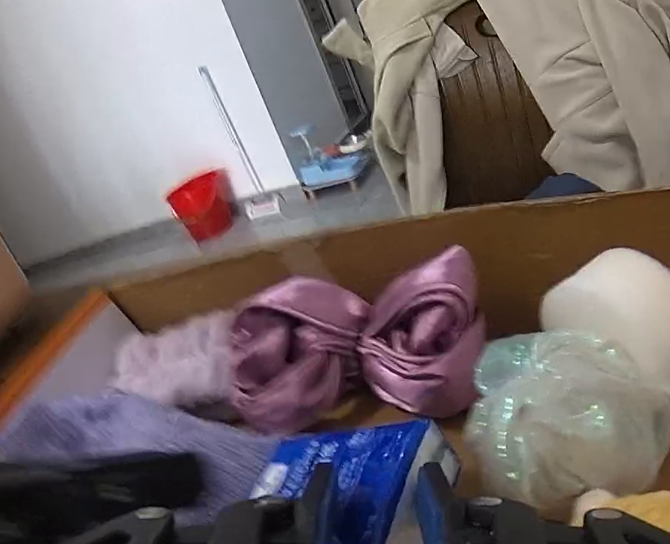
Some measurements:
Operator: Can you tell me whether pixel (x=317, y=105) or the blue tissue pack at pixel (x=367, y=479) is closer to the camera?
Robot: The blue tissue pack at pixel (x=367, y=479).
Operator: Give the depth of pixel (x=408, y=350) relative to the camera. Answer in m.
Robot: About 0.208 m.
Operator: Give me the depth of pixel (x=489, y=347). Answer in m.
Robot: About 0.173 m.
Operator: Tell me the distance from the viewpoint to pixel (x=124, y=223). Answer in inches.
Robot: About 129.5 in.
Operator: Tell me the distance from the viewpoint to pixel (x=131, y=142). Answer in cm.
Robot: About 290.6 cm.
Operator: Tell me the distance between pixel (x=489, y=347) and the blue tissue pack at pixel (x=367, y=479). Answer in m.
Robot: About 0.063 m.
